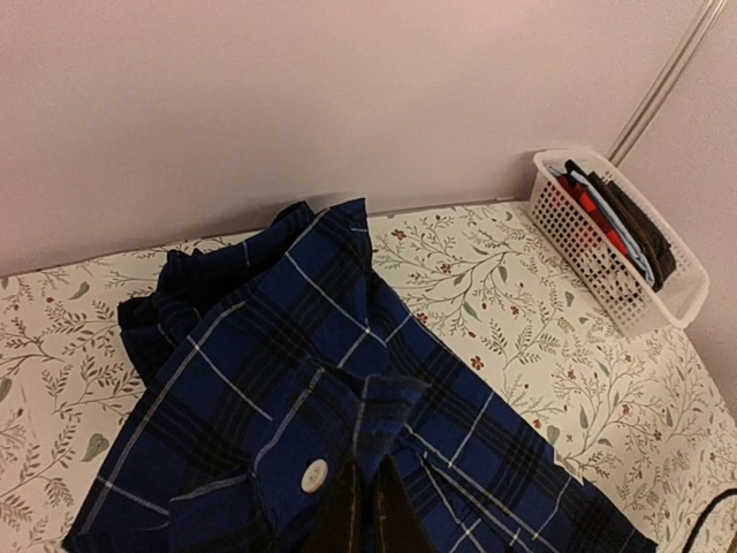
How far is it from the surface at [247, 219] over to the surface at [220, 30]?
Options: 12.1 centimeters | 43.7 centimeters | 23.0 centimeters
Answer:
23.0 centimeters
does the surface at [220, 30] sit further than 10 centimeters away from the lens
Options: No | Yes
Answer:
Yes
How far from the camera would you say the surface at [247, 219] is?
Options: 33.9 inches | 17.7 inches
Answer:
17.7 inches
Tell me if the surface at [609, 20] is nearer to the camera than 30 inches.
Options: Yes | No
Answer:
Yes
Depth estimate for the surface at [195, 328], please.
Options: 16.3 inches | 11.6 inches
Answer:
11.6 inches
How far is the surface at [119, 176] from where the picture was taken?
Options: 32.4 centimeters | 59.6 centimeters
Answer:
32.4 centimeters
